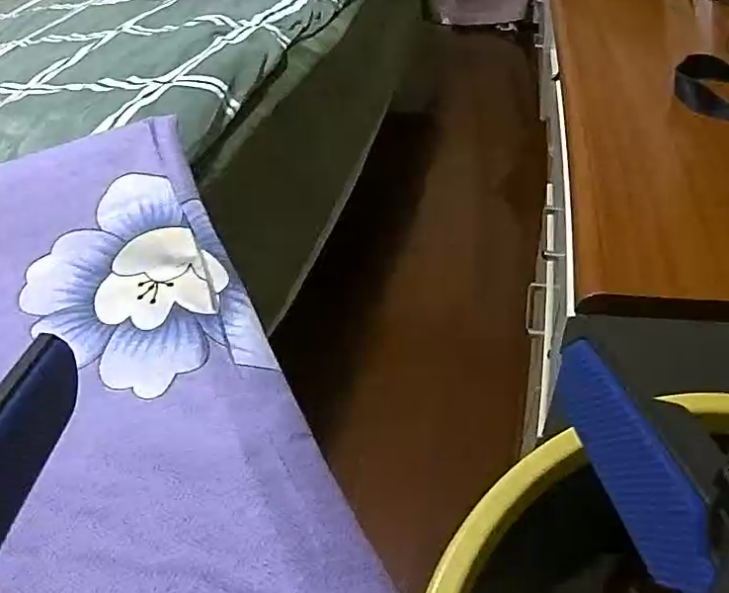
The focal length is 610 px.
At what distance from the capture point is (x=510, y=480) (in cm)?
23.8

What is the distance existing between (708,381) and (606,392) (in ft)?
1.639

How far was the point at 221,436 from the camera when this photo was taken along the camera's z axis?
0.207 metres

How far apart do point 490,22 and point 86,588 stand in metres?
2.776

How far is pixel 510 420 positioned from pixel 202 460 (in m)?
0.995

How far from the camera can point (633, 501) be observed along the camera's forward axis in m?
0.088

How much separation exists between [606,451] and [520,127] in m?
1.976

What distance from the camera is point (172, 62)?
91.1cm

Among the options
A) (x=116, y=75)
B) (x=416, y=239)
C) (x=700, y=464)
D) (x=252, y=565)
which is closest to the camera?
(x=700, y=464)

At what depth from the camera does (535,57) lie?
2.346 metres

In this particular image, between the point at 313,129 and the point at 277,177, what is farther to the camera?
the point at 313,129

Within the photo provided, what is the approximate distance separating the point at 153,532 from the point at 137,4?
1.470 meters

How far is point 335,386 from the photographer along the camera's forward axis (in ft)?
3.944

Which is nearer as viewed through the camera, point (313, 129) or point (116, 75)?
point (116, 75)

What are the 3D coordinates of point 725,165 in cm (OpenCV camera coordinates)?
(42.4, -13.0, 60.8)

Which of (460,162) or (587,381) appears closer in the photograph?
(587,381)

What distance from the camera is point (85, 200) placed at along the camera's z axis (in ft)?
0.992

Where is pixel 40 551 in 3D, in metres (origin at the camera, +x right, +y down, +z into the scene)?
(-0.104, 0.091, 0.171)

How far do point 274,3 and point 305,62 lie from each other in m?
0.212

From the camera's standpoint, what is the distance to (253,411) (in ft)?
0.713

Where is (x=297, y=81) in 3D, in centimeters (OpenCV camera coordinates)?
(-11.4, -37.0, 100.1)

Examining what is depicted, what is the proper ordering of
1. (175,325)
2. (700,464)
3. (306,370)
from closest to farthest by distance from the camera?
1. (700,464)
2. (175,325)
3. (306,370)

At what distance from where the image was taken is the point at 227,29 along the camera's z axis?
40.56 inches
